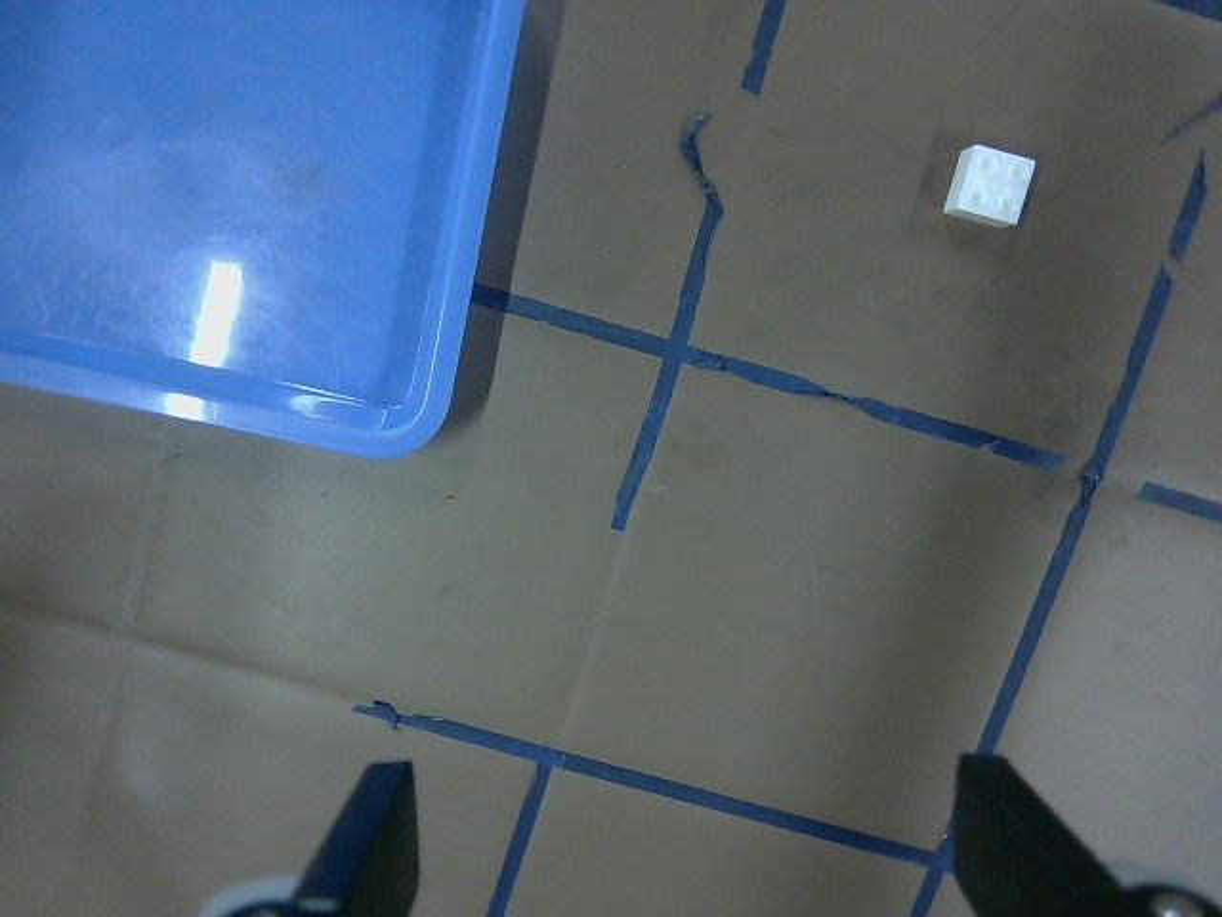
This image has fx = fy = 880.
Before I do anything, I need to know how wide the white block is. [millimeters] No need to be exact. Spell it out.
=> Thirty-six millimetres
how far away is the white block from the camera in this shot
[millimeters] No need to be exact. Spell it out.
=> Four hundred thirty-three millimetres
